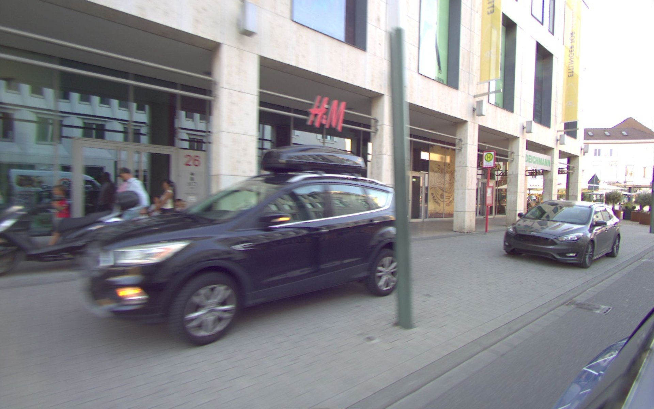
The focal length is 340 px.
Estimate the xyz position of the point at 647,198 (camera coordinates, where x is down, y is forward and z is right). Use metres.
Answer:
(-0.13, 23.01, 22.13)

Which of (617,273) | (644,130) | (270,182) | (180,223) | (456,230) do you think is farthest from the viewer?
(644,130)

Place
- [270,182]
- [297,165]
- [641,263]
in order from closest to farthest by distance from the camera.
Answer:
[270,182]
[297,165]
[641,263]

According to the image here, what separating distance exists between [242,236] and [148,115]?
10.4 meters

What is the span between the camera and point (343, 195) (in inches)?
213

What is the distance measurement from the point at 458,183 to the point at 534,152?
710cm

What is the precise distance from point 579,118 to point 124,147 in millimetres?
25865

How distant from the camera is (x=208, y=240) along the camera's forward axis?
313 centimetres

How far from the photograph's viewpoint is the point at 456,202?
13554 mm

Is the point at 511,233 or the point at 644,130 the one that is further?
the point at 644,130

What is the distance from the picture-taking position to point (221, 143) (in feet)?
22.6

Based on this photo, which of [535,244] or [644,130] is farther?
[644,130]

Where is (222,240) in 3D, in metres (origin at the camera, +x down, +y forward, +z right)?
(0.37, 3.27, -0.96)

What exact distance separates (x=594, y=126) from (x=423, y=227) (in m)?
66.5

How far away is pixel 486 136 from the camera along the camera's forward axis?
16.9 metres

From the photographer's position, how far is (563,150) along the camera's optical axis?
2157 centimetres

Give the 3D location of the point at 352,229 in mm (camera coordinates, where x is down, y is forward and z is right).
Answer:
(364, 4393, 385)

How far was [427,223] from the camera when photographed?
15.4m

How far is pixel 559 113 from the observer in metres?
19.4

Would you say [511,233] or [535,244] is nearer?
[535,244]

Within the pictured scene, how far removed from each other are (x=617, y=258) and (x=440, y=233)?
4743mm

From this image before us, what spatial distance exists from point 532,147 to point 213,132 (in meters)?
20.0

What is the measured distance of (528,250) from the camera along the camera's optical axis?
796 centimetres
